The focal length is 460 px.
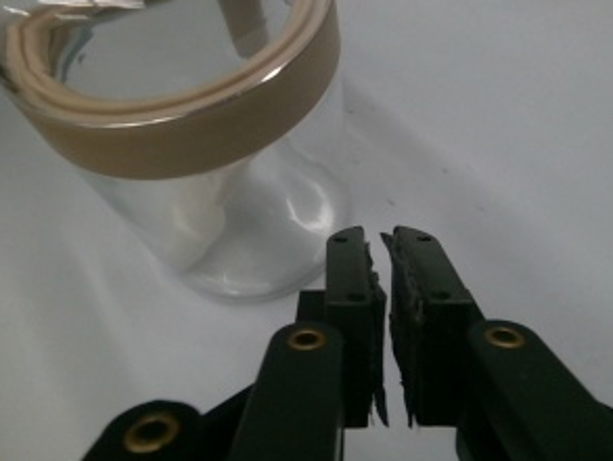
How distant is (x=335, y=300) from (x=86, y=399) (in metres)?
0.12

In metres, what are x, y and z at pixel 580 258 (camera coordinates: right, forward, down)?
(0.100, 0.158, 0.010)

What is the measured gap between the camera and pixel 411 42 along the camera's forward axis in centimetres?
22.6

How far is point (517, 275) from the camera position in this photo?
6.22 inches

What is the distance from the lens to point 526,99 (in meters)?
0.20

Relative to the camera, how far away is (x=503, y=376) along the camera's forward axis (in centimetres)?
5.8

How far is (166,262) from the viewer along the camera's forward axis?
181 mm

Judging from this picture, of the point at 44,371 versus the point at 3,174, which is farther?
the point at 3,174

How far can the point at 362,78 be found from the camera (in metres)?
0.22

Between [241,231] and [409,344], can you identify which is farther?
[241,231]

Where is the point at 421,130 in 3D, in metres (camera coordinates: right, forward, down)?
(0.051, 0.197, -0.044)

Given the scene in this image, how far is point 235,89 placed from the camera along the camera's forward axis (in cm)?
9.1

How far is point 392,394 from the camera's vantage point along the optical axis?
0.471 ft

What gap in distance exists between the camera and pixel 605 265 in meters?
0.15

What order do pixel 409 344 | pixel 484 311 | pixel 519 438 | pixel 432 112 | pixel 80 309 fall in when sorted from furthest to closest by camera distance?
pixel 432 112 → pixel 80 309 → pixel 484 311 → pixel 409 344 → pixel 519 438

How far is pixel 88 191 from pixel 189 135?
0.432ft

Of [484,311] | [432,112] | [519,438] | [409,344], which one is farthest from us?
[432,112]

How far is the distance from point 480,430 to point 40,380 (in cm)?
15.6

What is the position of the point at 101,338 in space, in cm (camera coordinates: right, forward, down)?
(-7.3, 16.8, 3.9)

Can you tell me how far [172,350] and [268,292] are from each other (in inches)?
1.52

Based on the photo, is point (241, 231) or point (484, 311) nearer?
point (484, 311)

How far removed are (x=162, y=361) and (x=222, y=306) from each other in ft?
0.09

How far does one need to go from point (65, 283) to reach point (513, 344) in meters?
0.17
